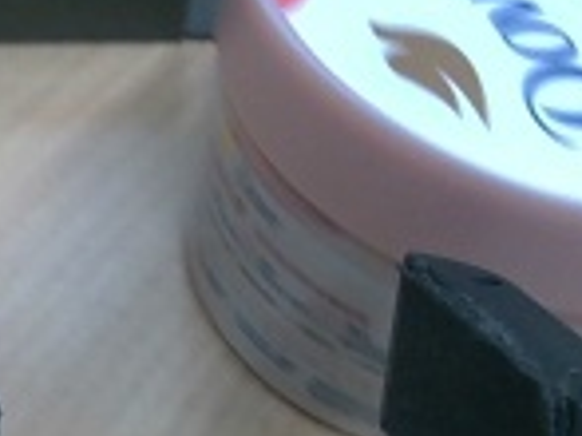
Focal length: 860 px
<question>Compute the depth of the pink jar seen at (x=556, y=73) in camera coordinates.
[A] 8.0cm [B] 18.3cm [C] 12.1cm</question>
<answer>C</answer>
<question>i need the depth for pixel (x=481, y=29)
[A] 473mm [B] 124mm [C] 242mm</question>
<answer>B</answer>
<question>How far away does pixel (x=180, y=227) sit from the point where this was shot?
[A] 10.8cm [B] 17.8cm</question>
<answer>B</answer>
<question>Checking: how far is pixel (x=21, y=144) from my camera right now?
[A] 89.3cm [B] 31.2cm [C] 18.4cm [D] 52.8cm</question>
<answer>C</answer>
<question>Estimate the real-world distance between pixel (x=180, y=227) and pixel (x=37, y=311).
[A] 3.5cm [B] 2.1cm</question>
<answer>A</answer>
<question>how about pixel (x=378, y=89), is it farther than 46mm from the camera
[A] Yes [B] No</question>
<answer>A</answer>
